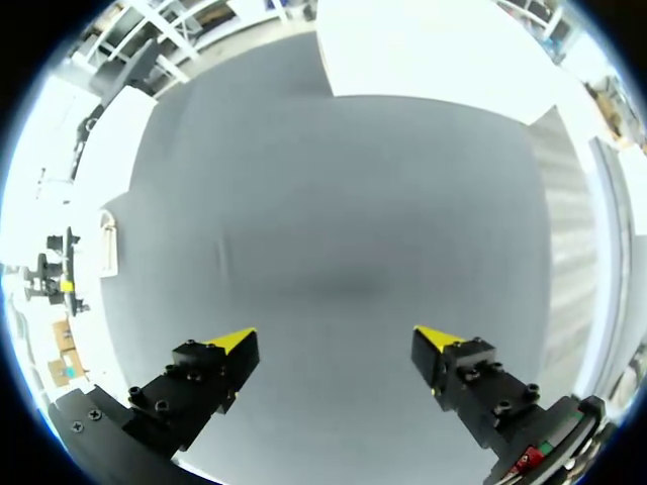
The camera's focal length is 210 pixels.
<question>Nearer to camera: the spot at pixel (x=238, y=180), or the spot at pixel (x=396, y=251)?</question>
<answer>spot at pixel (x=396, y=251)</answer>
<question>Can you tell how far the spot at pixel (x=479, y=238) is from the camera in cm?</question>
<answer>24.2</answer>
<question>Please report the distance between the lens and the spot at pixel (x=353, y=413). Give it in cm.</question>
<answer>25.7</answer>
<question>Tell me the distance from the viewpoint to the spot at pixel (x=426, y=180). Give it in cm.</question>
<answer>25.6</answer>
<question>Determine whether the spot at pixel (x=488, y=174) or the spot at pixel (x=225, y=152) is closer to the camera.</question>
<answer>spot at pixel (x=488, y=174)</answer>
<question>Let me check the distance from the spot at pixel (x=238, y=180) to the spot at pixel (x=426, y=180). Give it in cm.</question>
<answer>27.6</answer>
